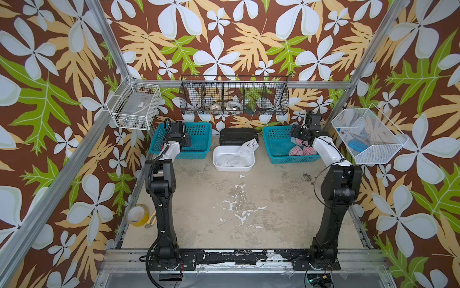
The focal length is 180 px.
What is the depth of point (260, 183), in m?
1.01
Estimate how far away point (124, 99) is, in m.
0.87
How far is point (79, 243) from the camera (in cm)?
63.6
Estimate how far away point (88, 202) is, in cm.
67.3
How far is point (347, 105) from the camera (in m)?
1.02
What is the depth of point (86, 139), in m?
0.65
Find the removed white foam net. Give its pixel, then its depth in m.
(226, 160), 1.010 m
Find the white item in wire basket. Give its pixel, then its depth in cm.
(232, 105), 101.0 cm
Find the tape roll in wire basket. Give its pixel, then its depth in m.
(215, 106), 0.981 m
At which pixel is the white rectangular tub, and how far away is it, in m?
(228, 160), 1.014 m
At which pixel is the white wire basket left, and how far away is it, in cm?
(132, 105), 87.1 cm
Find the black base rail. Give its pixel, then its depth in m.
(208, 258), 0.766 m
